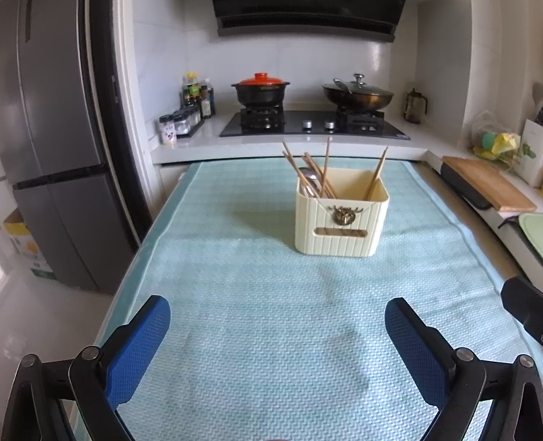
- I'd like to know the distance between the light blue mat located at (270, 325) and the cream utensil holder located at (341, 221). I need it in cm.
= 20.5
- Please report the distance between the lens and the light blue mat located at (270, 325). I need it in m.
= 0.362
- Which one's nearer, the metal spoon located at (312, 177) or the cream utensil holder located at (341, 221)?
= cream utensil holder
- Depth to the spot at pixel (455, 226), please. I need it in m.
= 0.524
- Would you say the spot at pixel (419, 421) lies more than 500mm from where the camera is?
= no
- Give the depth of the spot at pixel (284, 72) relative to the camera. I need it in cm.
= 118.6
